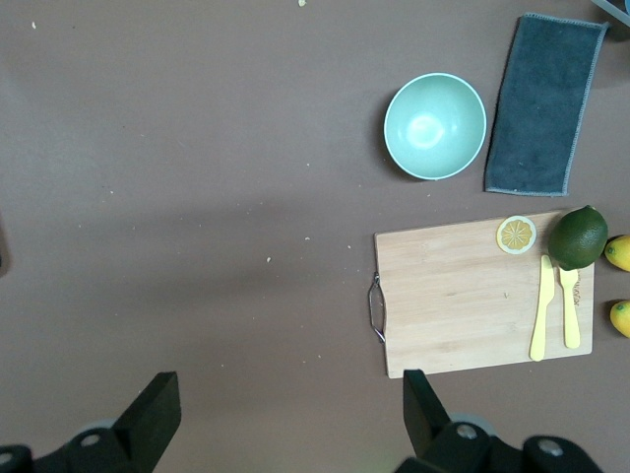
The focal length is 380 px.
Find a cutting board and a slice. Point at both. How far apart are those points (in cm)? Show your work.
Cutting board: pixel (460, 298), depth ≈ 58.0 cm
Slice: pixel (517, 231), depth ≈ 55.8 cm
Gap across the image ≈ 12.7 cm
Depth gap = 58.0 − 55.8 = 2.2 cm
Straight-line distance = √(gap across the image² + depth gap²) = √(12.7² + 2.2²) = 12.9 cm
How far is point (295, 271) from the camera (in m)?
0.580
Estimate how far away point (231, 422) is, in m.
0.631
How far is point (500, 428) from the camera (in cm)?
63.7
